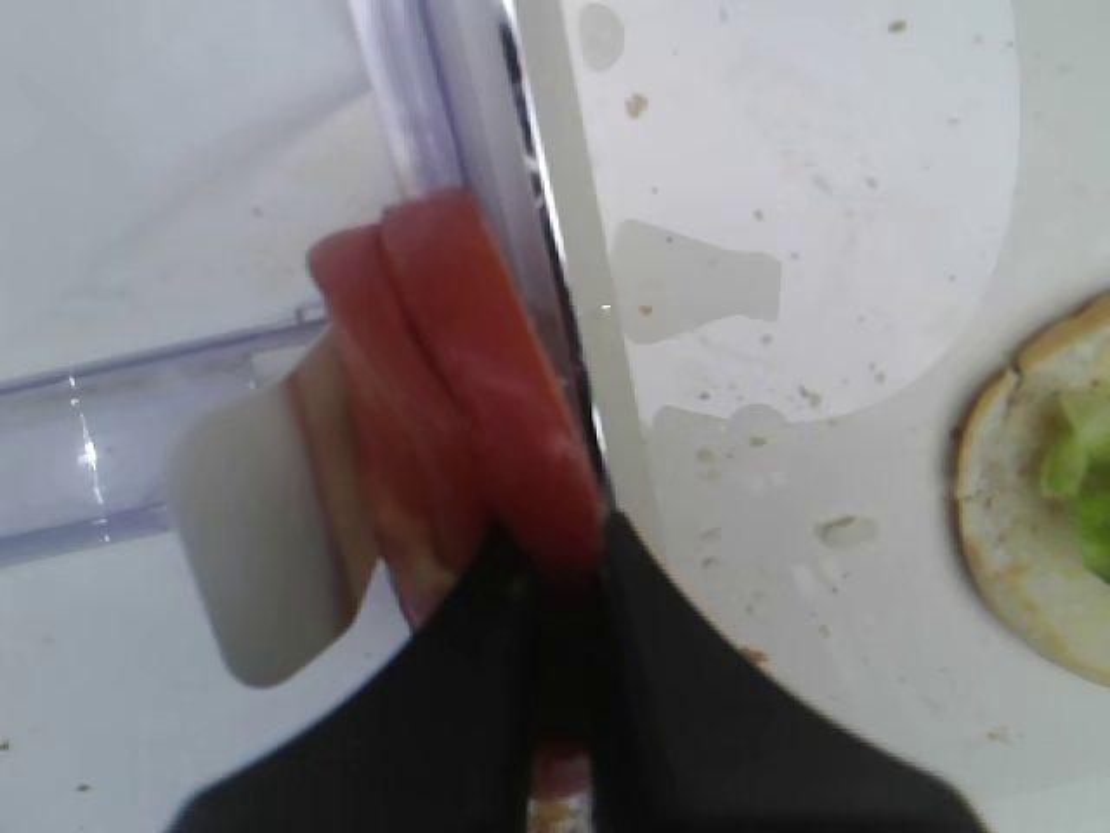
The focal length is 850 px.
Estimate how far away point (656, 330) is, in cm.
15.6
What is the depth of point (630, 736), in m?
0.066
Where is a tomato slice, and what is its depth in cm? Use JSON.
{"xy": [448, 273], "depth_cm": 10.1}
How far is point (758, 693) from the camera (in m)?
0.072
